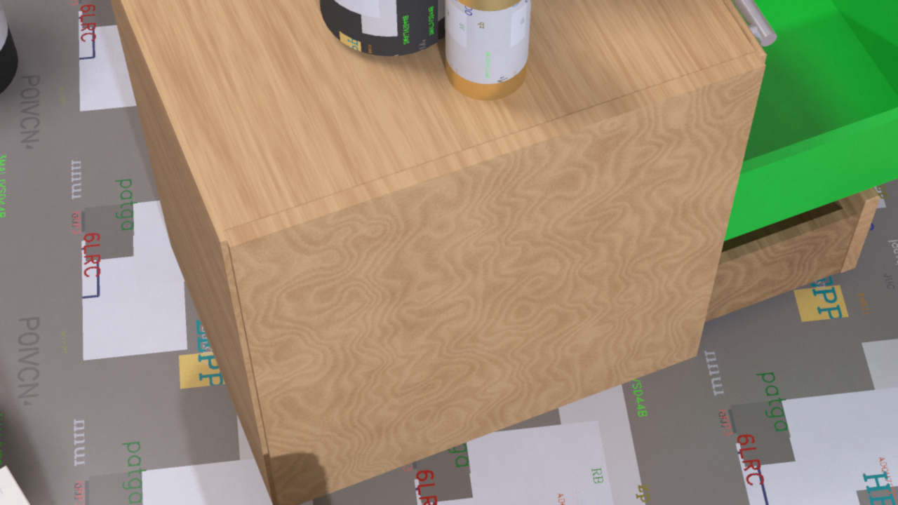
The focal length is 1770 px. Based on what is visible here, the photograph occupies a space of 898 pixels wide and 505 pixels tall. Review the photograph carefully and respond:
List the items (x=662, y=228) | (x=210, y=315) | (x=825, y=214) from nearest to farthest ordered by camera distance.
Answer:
1. (x=662, y=228)
2. (x=210, y=315)
3. (x=825, y=214)

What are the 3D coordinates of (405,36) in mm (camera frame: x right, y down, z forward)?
(-24, -119, 976)

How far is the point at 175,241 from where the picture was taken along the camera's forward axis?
1.255 meters

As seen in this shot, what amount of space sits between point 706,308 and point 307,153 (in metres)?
0.370

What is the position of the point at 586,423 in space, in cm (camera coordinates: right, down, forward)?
(9.6, 12.0, 124.2)

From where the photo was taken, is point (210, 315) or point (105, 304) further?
point (105, 304)

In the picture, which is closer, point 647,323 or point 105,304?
point 647,323

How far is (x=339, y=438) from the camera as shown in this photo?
115.3 cm

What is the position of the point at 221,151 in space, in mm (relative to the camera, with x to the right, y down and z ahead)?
(-123, -55, 961)

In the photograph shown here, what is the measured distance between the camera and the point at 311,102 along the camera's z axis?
97.9cm

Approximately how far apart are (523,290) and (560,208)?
8.1cm

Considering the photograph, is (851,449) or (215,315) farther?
(851,449)

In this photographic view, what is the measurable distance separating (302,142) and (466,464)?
345 millimetres

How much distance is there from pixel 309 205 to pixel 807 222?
16.99 inches

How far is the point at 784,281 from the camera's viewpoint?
1273 millimetres

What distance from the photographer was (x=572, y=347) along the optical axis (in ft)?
3.874

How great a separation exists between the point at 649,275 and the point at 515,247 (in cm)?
13.3

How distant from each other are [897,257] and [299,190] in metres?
0.555

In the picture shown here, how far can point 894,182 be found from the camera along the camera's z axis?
4.438ft

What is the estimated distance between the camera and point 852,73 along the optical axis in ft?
4.122

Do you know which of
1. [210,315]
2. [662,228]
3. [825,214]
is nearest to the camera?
[662,228]

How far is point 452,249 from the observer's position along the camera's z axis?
40.07 inches

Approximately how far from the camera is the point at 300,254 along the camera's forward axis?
37.75 inches
